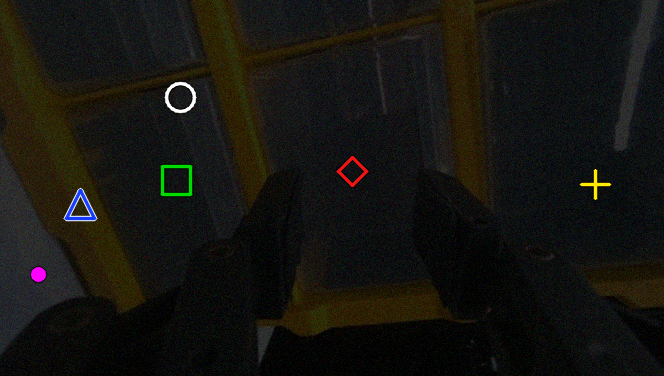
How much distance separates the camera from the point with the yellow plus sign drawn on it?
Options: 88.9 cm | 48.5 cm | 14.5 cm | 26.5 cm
14.5 cm
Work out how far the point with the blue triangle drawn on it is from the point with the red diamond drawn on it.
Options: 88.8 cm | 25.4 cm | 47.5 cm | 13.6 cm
13.6 cm
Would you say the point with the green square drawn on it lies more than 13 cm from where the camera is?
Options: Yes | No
Yes
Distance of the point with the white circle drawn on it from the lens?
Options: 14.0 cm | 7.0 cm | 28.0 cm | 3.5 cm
14.0 cm
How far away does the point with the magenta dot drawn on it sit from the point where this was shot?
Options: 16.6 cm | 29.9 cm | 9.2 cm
16.6 cm
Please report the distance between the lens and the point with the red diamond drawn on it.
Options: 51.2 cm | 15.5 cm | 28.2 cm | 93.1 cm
15.5 cm
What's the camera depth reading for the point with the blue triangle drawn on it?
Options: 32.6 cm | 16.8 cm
16.8 cm
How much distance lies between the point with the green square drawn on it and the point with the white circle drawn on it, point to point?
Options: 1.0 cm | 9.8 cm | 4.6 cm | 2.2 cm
4.6 cm
